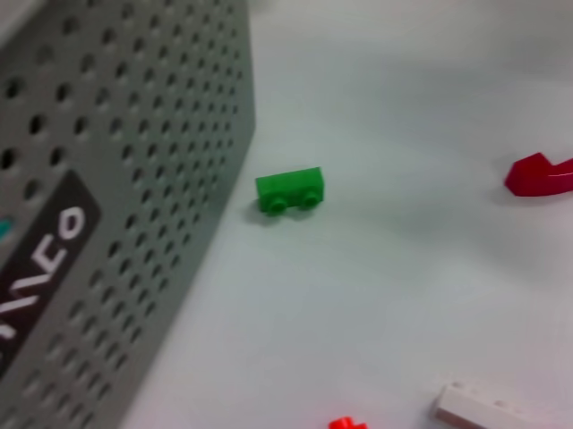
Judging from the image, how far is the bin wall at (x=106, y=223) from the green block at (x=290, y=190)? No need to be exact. Going straight from the bin wall at (x=106, y=223) to the green block at (x=290, y=190) covers 114 mm.
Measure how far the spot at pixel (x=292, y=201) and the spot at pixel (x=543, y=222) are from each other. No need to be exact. The straight-line distance between the spot at pixel (x=292, y=201) and the spot at pixel (x=543, y=222) is 116 mm.
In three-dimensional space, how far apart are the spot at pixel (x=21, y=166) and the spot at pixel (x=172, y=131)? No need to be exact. The real-world distance between the spot at pixel (x=21, y=166) and the spot at pixel (x=172, y=131) is approximately 67 mm.
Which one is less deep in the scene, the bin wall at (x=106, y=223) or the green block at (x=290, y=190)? Out of the bin wall at (x=106, y=223) and the green block at (x=290, y=190), closest to the camera is the bin wall.
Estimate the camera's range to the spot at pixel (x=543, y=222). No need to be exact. In this image, the depth of the spot at pixel (x=543, y=222) is roughly 253 mm.
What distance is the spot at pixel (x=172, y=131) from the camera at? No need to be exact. In this image, the depth of the spot at pixel (x=172, y=131) is roughly 176 mm.
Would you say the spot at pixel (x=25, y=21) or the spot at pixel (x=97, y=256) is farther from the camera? Of the pair the spot at pixel (x=25, y=21) and the spot at pixel (x=97, y=256), the one farther out is the spot at pixel (x=97, y=256).
